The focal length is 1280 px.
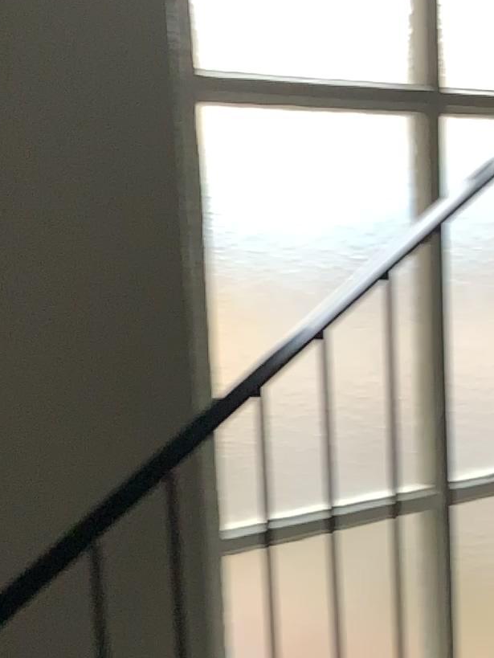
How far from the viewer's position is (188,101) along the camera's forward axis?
83.3 inches

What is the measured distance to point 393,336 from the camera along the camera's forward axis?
2.67 m

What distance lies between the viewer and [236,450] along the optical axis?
2.42 metres

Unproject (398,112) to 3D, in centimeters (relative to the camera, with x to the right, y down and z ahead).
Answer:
(31, -44, 268)

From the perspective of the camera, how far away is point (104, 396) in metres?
2.00

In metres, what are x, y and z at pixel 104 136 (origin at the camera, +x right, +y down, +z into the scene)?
(-0.21, -0.28, 1.99)

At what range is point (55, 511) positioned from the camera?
1.94 m

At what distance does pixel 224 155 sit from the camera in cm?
248

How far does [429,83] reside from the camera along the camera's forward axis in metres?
2.73

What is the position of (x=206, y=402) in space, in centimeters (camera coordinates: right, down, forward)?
(-6, 12, 201)

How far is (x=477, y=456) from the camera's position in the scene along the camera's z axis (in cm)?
302

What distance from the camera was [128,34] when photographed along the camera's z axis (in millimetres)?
2014
